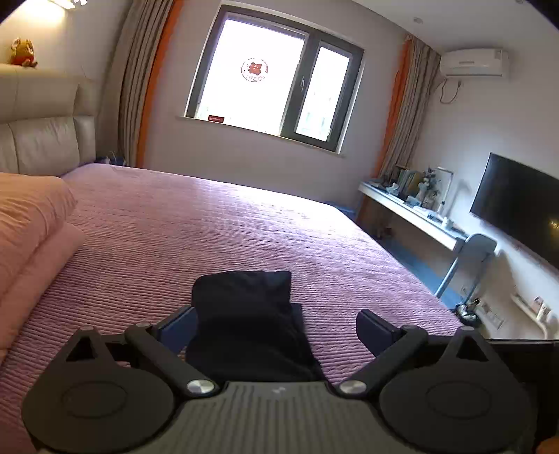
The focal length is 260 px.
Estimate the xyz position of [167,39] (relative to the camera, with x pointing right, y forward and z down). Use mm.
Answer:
(-960, 1593, -1858)

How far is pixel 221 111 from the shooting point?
2181mm

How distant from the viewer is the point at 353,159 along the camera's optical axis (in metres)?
2.563

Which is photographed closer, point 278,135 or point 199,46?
point 199,46

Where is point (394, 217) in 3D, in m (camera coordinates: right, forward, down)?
(1.368, 2.791, -0.376)

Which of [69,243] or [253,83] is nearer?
[69,243]

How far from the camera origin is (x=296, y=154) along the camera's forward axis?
243.8 centimetres

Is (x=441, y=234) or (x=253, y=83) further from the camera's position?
(x=253, y=83)

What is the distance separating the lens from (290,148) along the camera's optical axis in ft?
7.867

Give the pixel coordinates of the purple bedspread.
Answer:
[245,238]

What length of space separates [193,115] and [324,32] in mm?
1561

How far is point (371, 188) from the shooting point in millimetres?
2440

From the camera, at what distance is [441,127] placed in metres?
2.097

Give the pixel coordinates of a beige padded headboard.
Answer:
[42, 140]

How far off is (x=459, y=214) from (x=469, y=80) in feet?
4.616

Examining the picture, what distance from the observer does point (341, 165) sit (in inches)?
101.10

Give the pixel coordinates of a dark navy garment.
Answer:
(248,314)

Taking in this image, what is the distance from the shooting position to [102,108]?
166.0cm

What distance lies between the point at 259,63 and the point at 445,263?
8.382 feet

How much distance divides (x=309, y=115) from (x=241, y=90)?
2.373 feet
